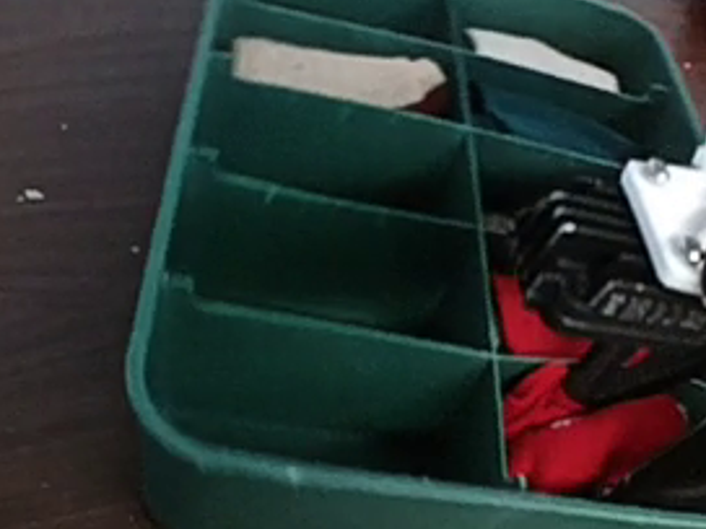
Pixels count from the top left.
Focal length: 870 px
- estimated depth of the green tray at column 312, row 517: 25.5 centimetres
- closest between the spot at column 632, row 245 and the spot at column 182, row 405: The spot at column 632, row 245
- the spot at column 546, row 296 distance from viewpoint: 19.8 centimetres
- distant one of the spot at column 548, row 286, the spot at column 73, row 499: The spot at column 73, row 499
- lens-to-spot at column 299, row 130 distance: 34.2 centimetres
- depth of the spot at column 73, row 374: 32.1 centimetres
